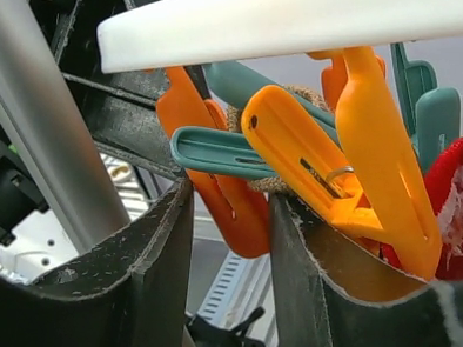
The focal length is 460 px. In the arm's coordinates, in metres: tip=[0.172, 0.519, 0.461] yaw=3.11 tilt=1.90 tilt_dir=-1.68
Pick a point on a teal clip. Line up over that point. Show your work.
Teal clip: pixel (201, 149)
Spot straight below the gripper: (230, 187)
Offset right in the image ≈ -0.004 m
Offset up in the image ≈ -0.005 m, after correcting for the viewing angle (in raw pixels, the point is above the landing spot)
Image right, in the arm's axes = (cos(yaw), sin(yaw)) = (cos(3.11), sin(3.11)) = (-1.000, 0.032)
Image up, in the arm's axes = (-sin(yaw), cos(yaw)) = (-0.032, -1.000)
Move = offset right * image right + offset up * image up = -0.004 * (-1.000, 0.032) + (-0.005) * (-0.032, -1.000) = (0.004, 0.005) m
New position = tip + move = (0.172, 0.519) + (0.004, 0.005) = (0.176, 0.524) m
Length of the move = sqrt(0.004^2 + 0.005^2) = 0.006 m
Lined up already (within 0.02 m)? 0.006 < 0.02, so yes
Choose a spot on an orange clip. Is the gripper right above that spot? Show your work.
Orange clip: pixel (237, 208)
Spot straight below the gripper: (230, 187)
Offset right in the image ≈ 0.001 m
Offset up in the image ≈ -0.005 m
Image right, in the arm's axes = (cos(yaw), sin(yaw)) = (cos(3.11), sin(3.11)) = (-1.000, 0.032)
Image up, in the arm's axes = (-sin(yaw), cos(yaw)) = (-0.032, -1.000)
Move = offset right * image right + offset up * image up = 0.001 * (-1.000, 0.032) + (-0.005) * (-0.032, -1.000) = (-0.001, 0.005) m
New position = tip + move = (0.172, 0.519) + (-0.001, 0.005) = (0.171, 0.524) m
Length of the move = sqrt((-0.001)^2 + 0.005^2) = 0.005 m
Lined up (within 0.02 m)? 0.005 < 0.02, so yes
